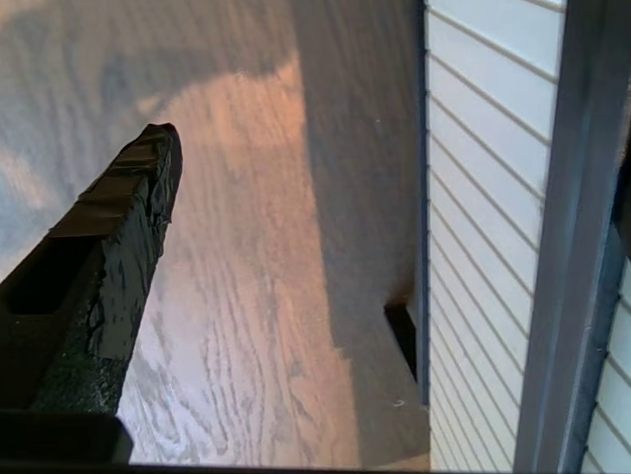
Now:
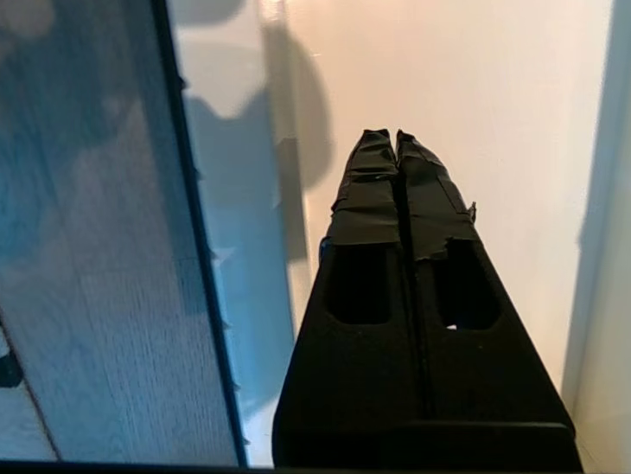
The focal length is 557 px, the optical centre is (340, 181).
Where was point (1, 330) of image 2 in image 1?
out of view
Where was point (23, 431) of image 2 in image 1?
out of view
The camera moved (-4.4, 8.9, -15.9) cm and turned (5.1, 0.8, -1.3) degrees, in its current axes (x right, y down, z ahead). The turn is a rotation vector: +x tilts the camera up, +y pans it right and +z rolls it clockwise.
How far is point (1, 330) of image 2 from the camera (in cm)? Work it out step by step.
Match in image 1: out of view, so can't triangulate
Estimated depth ≈ 56.8 cm
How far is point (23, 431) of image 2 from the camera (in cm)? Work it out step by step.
Match in image 1: out of view, so can't triangulate
Estimated depth ≈ 61.8 cm
